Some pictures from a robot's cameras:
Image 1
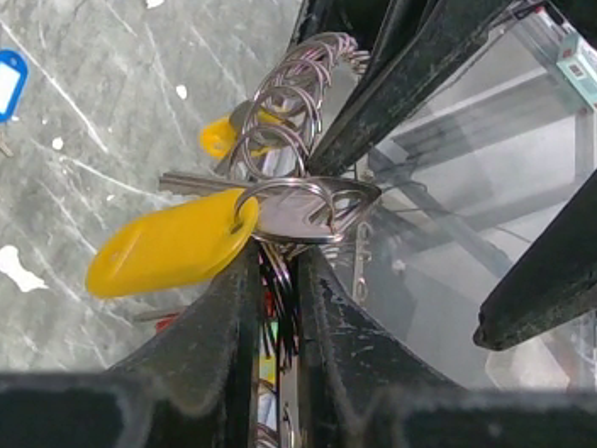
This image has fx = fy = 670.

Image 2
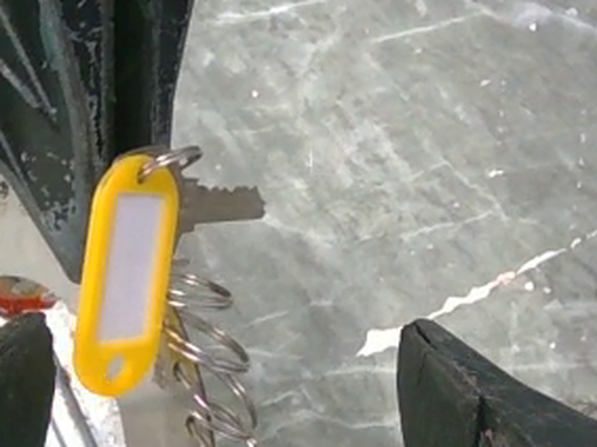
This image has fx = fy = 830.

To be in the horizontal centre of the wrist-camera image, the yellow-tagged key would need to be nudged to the right.
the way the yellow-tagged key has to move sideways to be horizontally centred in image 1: right.
